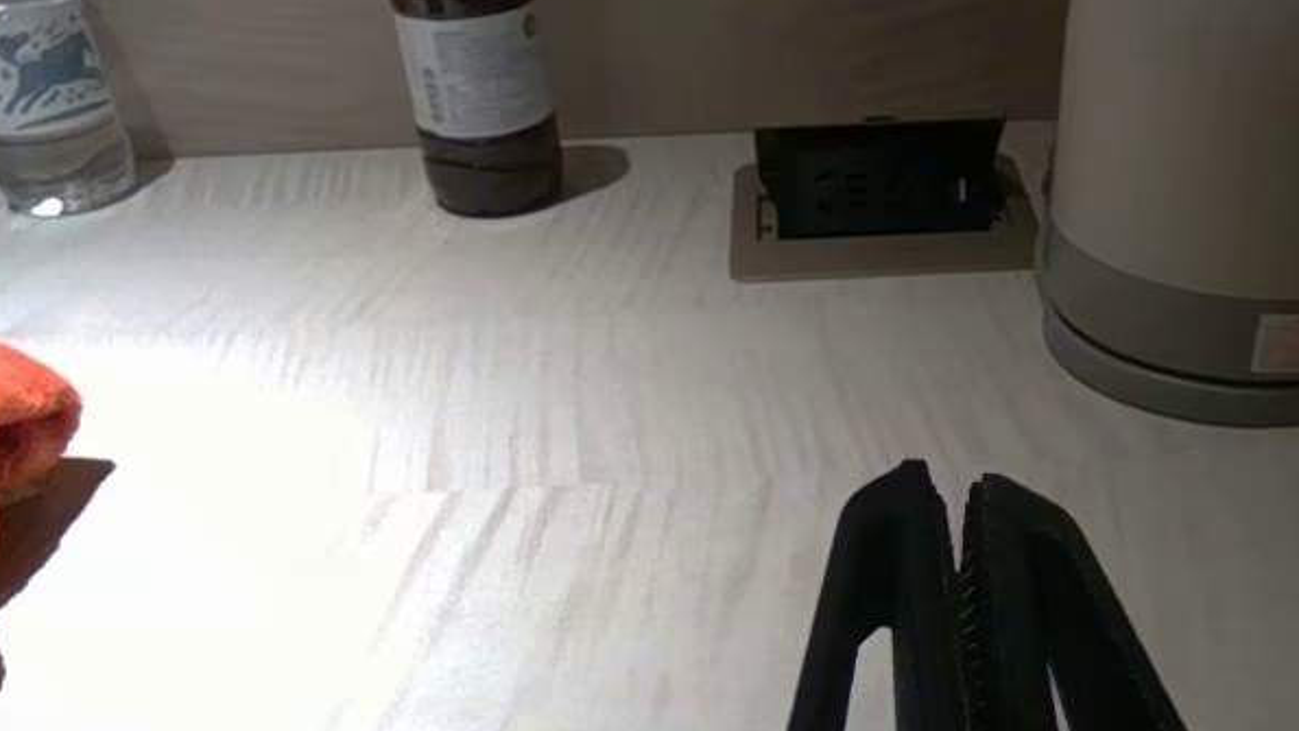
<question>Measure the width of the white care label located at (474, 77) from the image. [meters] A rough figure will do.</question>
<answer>Around 0.06 meters across.</answer>
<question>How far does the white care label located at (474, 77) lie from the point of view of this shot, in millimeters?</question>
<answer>Depth: 618 millimeters.</answer>
